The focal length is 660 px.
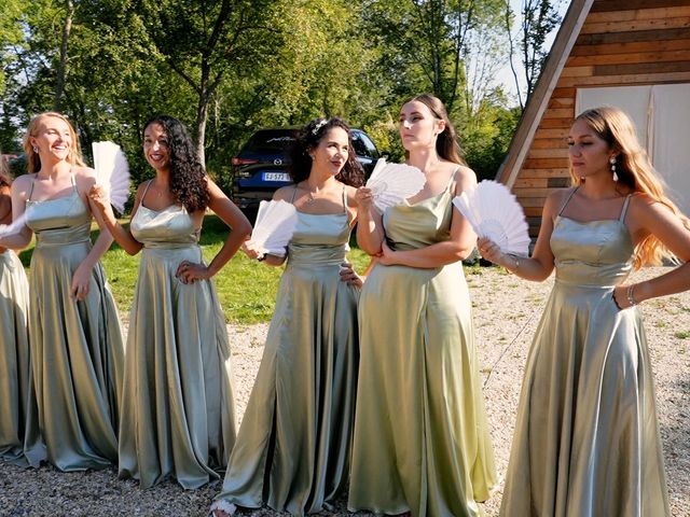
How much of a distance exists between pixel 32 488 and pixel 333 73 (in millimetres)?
21890

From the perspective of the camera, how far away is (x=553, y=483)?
2.61 m

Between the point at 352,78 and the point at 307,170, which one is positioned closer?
the point at 307,170

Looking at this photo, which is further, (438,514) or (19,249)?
(19,249)

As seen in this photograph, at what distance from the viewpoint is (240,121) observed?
27.9 metres

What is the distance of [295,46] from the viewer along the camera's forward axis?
669 inches

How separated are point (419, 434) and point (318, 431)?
22.1 inches

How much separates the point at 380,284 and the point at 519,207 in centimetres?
77

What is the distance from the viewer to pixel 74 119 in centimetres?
2534

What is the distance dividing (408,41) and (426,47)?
99 cm

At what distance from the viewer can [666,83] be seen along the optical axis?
1003 centimetres

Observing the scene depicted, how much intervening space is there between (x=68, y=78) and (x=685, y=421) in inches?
878

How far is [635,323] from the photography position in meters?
2.52

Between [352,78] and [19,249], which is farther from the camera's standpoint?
[352,78]

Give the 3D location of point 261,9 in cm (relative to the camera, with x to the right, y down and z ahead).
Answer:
(-215, -641, 1691)

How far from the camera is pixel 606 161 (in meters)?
2.49

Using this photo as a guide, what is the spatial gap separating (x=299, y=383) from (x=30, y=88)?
2534cm

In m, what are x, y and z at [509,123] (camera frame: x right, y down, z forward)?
(7.51, -6.18, 30.06)

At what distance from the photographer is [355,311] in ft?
10.9

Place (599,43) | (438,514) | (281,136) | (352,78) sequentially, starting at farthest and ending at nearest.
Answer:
1. (352,78)
2. (281,136)
3. (599,43)
4. (438,514)

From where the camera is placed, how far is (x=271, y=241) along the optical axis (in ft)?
10.4

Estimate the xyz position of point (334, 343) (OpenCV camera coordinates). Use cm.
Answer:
(-5, 42, 329)

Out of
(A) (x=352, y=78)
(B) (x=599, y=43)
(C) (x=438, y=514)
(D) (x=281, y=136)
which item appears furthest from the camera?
(A) (x=352, y=78)
